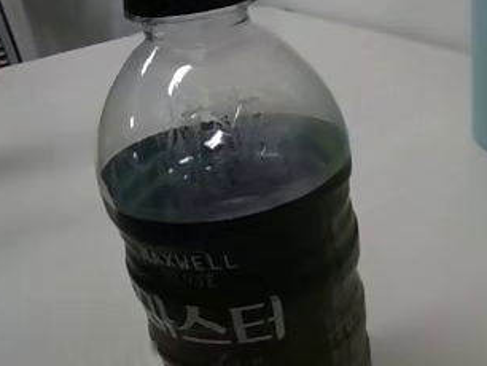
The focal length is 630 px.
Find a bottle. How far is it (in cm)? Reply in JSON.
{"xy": [228, 183], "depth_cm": 14.5}
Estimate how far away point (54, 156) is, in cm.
51.4
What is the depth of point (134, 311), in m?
0.323
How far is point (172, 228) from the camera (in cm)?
14.8
